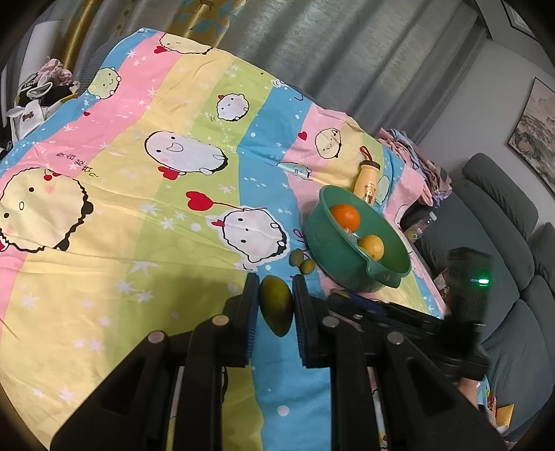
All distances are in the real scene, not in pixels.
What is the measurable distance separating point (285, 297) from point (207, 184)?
261 mm

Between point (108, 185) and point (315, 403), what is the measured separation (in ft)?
1.113

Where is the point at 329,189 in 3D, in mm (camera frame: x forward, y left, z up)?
(371, -92, 66)

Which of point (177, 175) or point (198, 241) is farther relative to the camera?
point (177, 175)

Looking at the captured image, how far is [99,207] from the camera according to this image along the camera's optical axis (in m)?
0.178

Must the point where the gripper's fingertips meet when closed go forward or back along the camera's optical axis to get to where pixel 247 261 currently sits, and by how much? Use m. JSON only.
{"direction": "forward", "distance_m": 0.121}

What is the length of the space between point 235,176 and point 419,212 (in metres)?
0.836

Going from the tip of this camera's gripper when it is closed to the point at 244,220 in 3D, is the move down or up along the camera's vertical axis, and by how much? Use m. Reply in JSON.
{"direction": "up", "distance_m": 0.044}

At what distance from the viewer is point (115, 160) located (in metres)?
0.236

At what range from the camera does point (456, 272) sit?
144mm

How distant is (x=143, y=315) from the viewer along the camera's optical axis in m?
0.143

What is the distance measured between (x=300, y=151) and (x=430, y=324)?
0.488 meters

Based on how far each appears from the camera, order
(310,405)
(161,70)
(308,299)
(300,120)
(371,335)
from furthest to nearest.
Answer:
(300,120) > (161,70) > (310,405) > (308,299) > (371,335)

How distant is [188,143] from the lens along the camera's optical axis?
0.376 metres

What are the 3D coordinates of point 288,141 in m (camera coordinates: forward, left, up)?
(0.516, -0.026, 0.219)

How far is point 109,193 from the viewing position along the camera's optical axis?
198 millimetres

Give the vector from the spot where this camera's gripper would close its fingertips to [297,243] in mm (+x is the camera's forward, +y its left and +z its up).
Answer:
(195, -29, 9)

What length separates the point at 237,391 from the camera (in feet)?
0.445

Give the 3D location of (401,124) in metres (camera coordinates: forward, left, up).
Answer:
(1.113, -0.809, 0.678)

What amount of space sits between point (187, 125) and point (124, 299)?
0.410m

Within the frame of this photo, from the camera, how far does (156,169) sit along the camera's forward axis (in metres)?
0.276

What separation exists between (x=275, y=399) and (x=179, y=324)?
0.353ft

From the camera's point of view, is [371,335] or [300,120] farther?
[300,120]

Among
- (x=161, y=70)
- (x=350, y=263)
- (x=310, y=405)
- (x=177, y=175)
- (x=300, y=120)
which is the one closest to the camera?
(x=310, y=405)

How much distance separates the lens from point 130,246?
0.177 meters

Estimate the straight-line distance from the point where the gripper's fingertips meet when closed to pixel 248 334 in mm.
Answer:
57

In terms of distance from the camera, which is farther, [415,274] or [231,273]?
[415,274]
